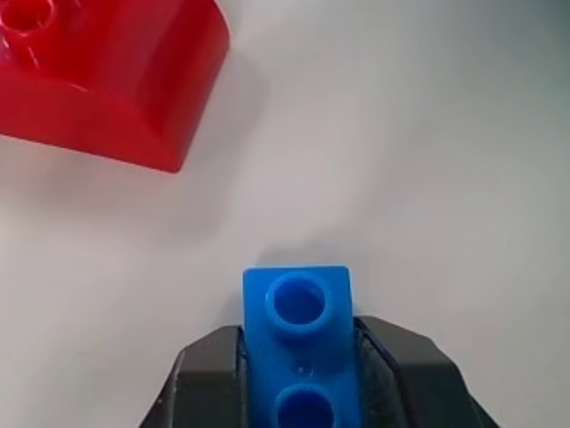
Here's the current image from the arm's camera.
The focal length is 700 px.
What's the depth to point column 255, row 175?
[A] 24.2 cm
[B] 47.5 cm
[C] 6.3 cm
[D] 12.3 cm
D
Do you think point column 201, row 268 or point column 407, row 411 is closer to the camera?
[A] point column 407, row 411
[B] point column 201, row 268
A
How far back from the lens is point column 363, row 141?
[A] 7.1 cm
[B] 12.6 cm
B
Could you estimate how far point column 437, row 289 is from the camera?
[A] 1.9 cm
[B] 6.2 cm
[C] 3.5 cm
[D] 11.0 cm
D
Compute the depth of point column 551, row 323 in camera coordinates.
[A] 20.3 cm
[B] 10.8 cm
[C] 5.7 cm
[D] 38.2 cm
B
